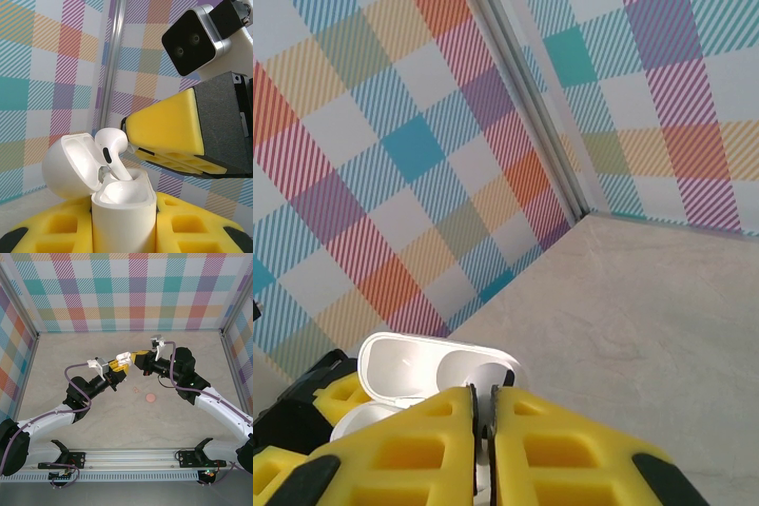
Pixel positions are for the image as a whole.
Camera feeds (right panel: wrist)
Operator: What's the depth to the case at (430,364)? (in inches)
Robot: 4.8 inches.
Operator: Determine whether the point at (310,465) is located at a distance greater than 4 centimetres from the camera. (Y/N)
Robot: Y.
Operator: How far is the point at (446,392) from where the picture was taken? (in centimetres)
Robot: 8.4 centimetres.
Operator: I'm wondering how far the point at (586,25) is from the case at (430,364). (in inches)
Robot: 24.9 inches.
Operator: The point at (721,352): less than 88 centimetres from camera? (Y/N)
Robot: Y.
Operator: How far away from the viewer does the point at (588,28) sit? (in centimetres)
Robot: 61.6 centimetres.
